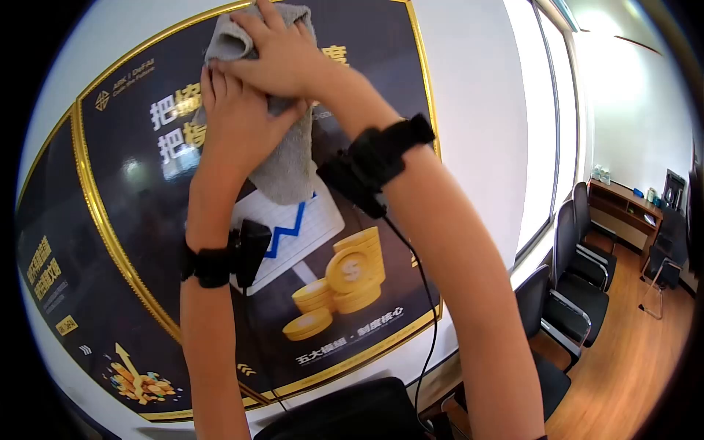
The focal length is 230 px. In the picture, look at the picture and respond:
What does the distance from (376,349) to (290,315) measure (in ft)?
0.816

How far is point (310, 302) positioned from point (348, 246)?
105 mm

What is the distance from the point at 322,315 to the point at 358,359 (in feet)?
0.650

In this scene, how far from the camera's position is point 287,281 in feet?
0.968

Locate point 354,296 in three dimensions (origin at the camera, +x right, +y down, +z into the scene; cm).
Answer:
(-0.8, 12.1, 35.8)

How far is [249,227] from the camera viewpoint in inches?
8.39

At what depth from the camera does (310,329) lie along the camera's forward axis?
337mm

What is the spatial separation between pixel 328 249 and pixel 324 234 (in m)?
0.027

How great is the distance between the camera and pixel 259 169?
0.212 m

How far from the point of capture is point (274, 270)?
27.9 centimetres

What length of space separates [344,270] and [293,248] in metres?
0.089

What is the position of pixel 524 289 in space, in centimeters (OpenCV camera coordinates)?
(54.0, 21.9, 57.5)

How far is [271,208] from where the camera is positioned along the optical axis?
252 millimetres

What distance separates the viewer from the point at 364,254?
0.337 metres

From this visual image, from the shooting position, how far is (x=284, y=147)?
212 millimetres

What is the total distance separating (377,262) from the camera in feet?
1.157

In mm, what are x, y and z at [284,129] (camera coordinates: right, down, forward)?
(-71, -88, 192)
